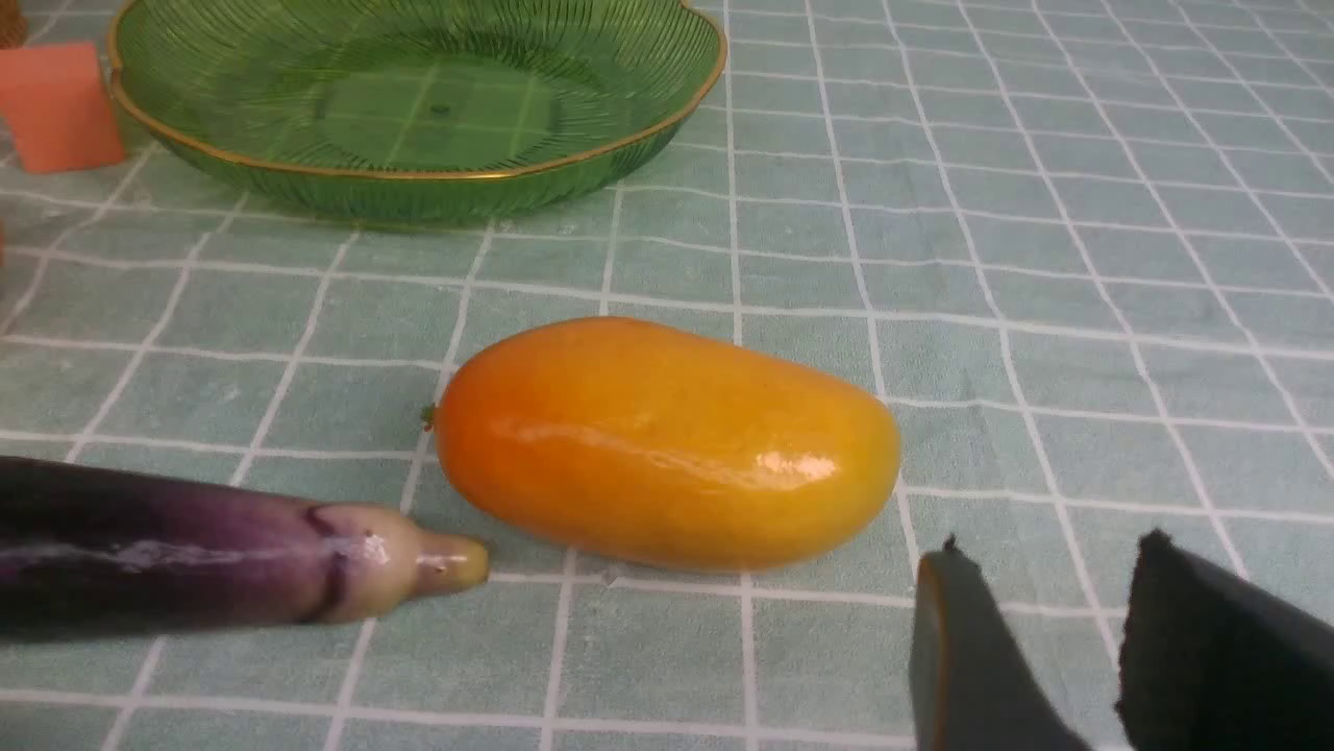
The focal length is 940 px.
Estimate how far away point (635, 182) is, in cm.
39.5
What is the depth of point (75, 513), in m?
0.181
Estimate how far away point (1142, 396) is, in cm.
31.9
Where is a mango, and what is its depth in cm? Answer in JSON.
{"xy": [669, 450], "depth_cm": 21.3}
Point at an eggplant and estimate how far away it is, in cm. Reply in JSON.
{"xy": [141, 554], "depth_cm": 18.6}
